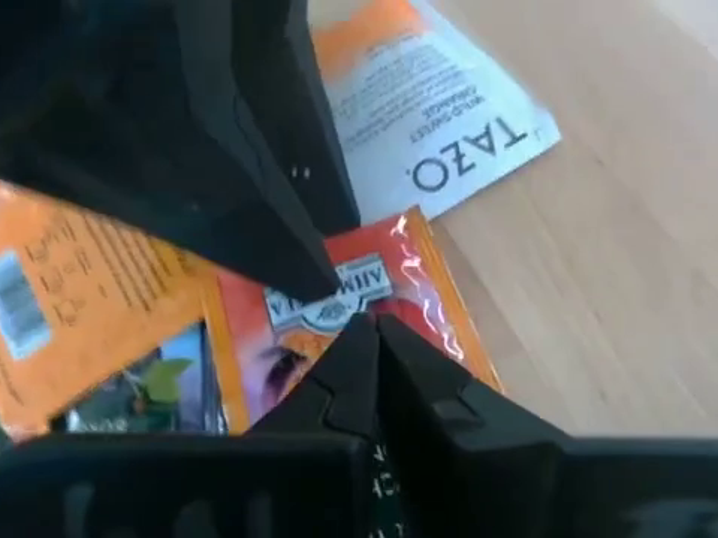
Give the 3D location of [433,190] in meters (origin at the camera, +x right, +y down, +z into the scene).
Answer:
(0.022, -0.023, 0.146)

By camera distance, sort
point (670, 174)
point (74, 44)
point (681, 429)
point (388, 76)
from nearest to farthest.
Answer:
1. point (74, 44)
2. point (681, 429)
3. point (670, 174)
4. point (388, 76)

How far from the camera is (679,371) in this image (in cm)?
12.0

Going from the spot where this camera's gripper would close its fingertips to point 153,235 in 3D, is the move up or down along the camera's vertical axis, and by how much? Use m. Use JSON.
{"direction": "up", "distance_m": 0.026}

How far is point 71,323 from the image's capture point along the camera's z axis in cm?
13.0

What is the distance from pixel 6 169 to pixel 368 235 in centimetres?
8.4

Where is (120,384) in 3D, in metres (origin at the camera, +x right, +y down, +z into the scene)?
(-0.065, 0.032, 0.127)

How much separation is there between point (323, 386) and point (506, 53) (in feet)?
0.456

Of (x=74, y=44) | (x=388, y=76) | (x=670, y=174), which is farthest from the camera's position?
(x=388, y=76)

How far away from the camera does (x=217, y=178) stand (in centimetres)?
8.8

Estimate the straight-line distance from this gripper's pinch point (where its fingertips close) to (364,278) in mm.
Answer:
25

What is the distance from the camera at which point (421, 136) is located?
15.4 cm

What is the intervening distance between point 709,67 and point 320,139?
12.1 centimetres

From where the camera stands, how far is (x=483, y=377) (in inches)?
4.69

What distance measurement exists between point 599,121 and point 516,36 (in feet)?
0.139

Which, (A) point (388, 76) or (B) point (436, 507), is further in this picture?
(A) point (388, 76)

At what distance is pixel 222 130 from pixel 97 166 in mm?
26

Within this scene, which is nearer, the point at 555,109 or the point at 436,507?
the point at 436,507

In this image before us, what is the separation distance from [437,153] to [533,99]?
0.035 metres

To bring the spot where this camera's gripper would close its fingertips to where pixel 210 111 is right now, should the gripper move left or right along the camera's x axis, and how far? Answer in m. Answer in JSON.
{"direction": "left", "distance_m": 0.026}

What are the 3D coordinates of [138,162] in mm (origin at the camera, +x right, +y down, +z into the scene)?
(-41, -20, 86)

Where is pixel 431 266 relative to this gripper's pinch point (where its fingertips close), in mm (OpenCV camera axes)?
(17, -19, 20)

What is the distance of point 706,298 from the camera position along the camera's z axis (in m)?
0.126

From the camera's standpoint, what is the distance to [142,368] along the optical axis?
12.8cm

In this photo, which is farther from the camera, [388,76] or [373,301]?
[388,76]

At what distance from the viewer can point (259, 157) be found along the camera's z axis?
0.093m

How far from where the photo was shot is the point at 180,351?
0.130 meters
